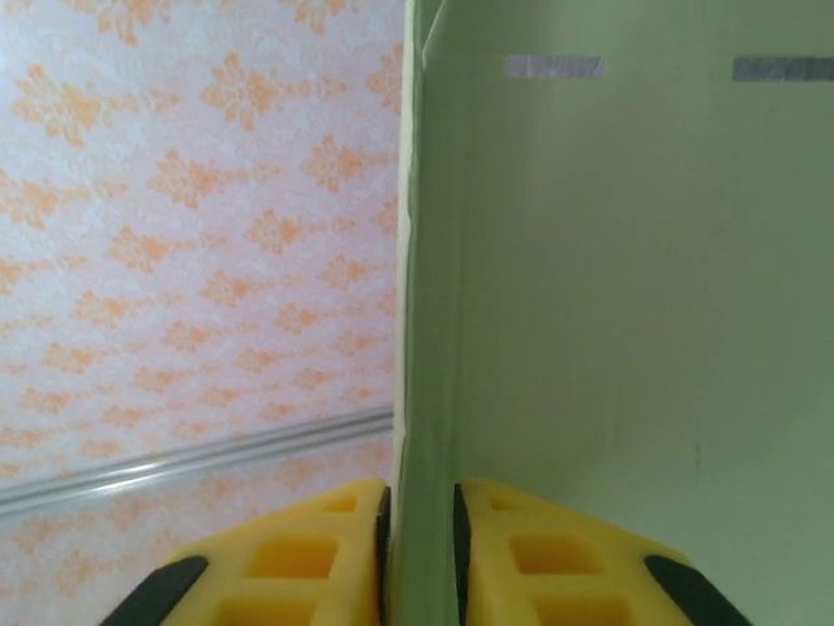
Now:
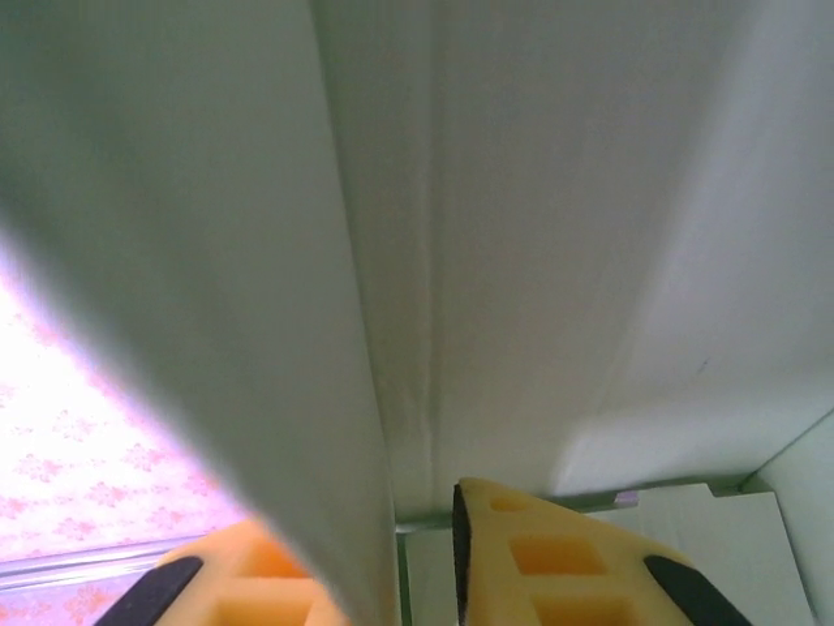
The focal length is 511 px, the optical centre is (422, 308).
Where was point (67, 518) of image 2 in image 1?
[87, 441]
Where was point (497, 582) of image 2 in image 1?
on the gripper
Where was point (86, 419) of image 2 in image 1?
[81, 350]
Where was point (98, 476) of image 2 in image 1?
[109, 402]
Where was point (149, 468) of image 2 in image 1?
[160, 389]
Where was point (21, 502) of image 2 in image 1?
[36, 432]
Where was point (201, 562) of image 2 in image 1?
on the gripper
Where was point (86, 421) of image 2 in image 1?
[82, 353]
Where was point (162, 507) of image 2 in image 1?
[182, 422]
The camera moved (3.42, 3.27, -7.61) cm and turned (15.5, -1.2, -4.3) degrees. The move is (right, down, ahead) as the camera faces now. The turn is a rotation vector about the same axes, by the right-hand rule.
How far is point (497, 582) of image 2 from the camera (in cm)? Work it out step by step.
In image 1: it moves with the camera, so can't triangulate
Depth by eye ≈ 5.8 cm
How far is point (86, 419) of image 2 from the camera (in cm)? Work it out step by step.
In image 1: (81, 350)
Lens distortion: small
Corrected for the turn = (81, 350) rotated by (-15.5, 1.2, 4.3) degrees = (71, 467)
Disparity in y = 467 - 419 = 48 px
Pixels from centre = 467 - 308 = 159 px
Depth = (focal length · move down - pixels from centre · move ahead) / disparity = (511 · 3.27 - 159 · (-7.61)) / 48 = (1670.97 - (-1209.99)) / 48 = 2880.96 / 48 = 60.0 cm
